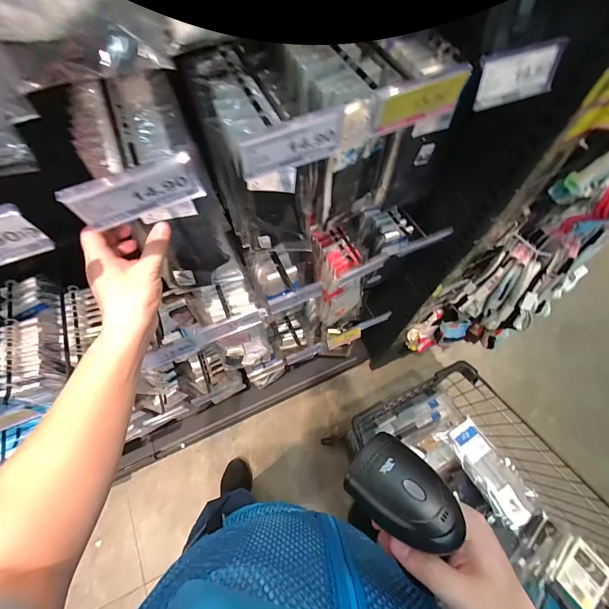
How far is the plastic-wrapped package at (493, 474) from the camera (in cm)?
76.0
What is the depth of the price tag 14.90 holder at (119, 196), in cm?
27.4
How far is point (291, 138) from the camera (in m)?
0.296
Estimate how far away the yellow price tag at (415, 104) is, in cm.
31.8
